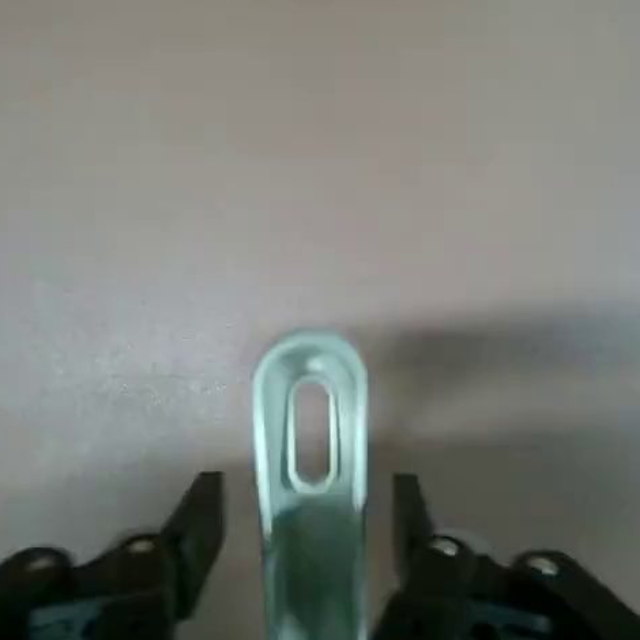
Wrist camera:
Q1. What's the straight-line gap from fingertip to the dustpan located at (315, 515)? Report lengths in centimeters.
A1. Roughly 0.7 centimeters.

